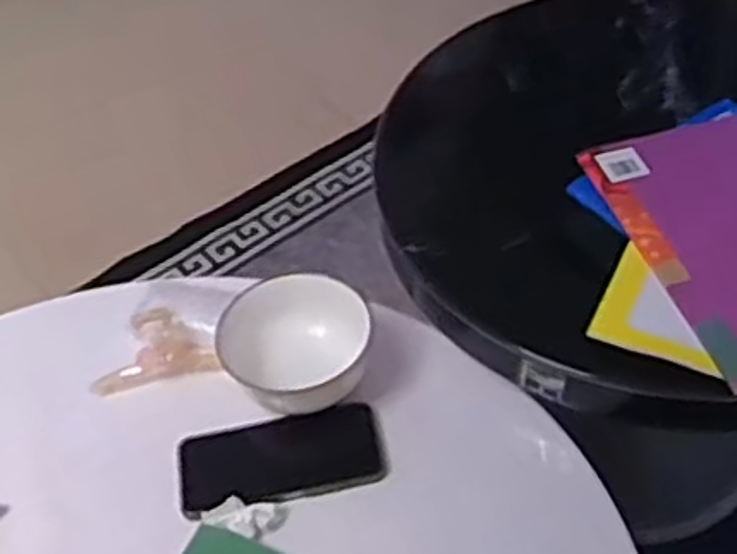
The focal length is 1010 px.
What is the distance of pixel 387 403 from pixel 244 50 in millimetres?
992

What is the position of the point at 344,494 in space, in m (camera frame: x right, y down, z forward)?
(-0.019, 0.177, 0.826)

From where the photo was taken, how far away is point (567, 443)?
82.7 centimetres

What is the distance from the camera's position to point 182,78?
173.2 centimetres

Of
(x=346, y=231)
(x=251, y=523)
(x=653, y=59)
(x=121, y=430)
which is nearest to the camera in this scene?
(x=251, y=523)

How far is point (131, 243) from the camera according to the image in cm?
167.3

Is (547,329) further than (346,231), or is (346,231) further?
(346,231)

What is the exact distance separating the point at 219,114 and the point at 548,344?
39.29 inches

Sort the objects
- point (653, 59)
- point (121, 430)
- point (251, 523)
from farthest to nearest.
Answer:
point (653, 59) → point (121, 430) → point (251, 523)

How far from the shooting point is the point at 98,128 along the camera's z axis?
175.9cm

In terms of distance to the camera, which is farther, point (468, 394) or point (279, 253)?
point (279, 253)

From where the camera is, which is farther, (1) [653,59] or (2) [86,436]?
(1) [653,59]

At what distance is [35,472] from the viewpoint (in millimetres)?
878

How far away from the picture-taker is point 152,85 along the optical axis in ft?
5.743

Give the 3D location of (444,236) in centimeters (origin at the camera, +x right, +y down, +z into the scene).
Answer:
(6.8, -3.6, 90.7)

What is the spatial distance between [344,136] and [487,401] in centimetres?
91.7

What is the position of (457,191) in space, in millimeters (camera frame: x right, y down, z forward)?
(83, -78, 933)

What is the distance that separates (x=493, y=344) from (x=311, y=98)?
0.926m

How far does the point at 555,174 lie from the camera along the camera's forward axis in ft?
3.106

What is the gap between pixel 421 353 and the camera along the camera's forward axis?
0.892 meters

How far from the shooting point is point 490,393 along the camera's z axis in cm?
86.1

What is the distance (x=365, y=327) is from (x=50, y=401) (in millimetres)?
292

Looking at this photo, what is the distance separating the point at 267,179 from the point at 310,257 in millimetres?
151
